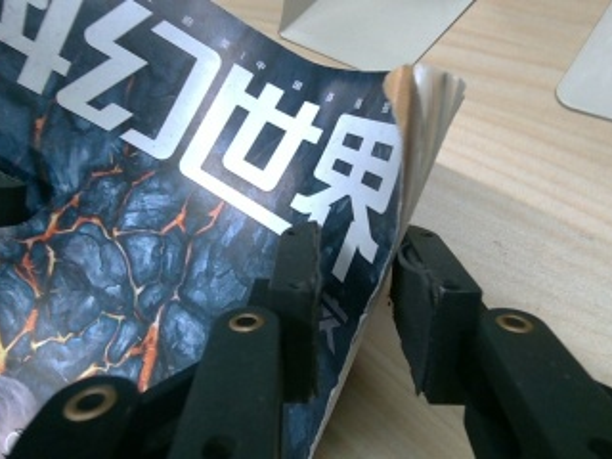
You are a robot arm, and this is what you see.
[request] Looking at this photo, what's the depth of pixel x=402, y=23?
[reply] 21.6 cm
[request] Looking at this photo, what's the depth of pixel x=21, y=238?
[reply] 14.5 cm
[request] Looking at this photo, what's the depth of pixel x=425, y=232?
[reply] 9.9 cm
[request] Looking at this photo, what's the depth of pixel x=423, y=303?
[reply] 7.7 cm
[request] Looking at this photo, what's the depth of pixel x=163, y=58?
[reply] 14.0 cm
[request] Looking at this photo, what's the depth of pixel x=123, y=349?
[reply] 14.0 cm
